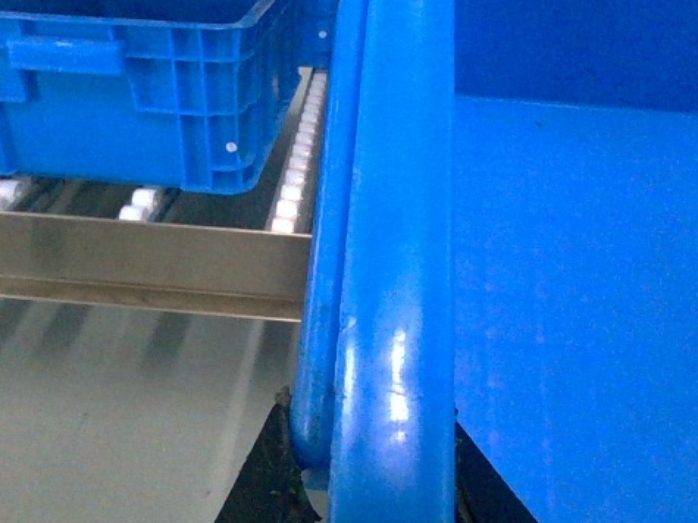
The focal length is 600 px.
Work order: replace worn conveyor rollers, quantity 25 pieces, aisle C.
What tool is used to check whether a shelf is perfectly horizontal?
A spirit level
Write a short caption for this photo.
Close-up of blue plastic beside a roller rack
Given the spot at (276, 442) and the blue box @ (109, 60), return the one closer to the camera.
spot at (276, 442)
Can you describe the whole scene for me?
A glossy blue plastic edge runs down the middle of the view, with a broad blue surface to its right. At the upper left, a blue crate sits on a metal-framed rack with rows of white rollers. Dark gripper parts show at the bottom, and a plain greyish surface fills the lower left.
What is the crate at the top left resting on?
A rack with white rollers
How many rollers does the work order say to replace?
The work order says to replace 25 rollers.
